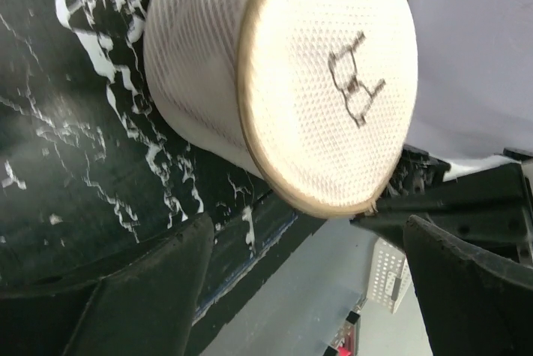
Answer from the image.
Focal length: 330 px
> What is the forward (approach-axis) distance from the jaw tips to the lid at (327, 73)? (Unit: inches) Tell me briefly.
Still 3.3 inches.
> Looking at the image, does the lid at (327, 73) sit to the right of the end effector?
Yes
